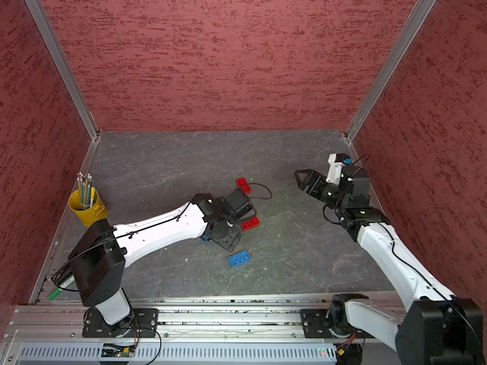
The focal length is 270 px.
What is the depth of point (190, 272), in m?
0.85
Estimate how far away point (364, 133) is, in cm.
117.6
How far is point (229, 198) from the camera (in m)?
0.64
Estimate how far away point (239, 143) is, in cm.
120.5
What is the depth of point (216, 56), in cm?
96.4
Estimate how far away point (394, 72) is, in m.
0.99
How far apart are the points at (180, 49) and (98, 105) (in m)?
0.46
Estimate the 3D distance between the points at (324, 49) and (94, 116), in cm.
97.6
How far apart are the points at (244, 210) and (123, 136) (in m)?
0.78
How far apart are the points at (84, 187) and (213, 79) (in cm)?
60.4
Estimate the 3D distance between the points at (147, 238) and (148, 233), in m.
0.008
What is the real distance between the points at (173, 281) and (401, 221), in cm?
80.8
